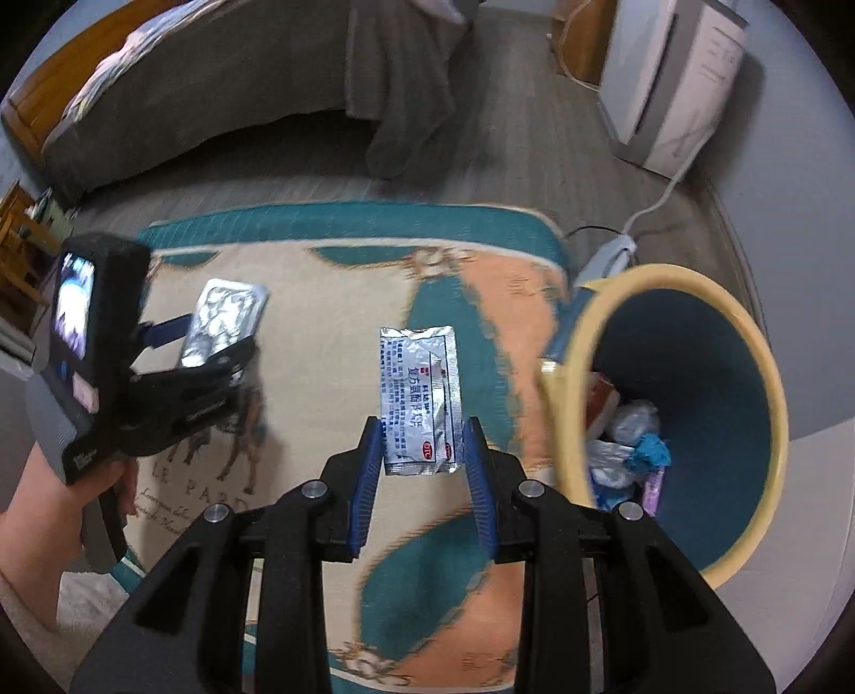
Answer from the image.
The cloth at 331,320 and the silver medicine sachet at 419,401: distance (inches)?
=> It comes to 5.7 in.
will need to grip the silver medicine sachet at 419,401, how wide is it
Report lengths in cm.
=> Roughly 3.0 cm.
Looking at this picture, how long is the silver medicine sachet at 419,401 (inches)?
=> Around 2.2 in long.
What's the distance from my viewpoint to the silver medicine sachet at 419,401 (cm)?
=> Approximately 11.7 cm.
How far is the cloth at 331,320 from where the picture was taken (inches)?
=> Looks like 9.4 in.
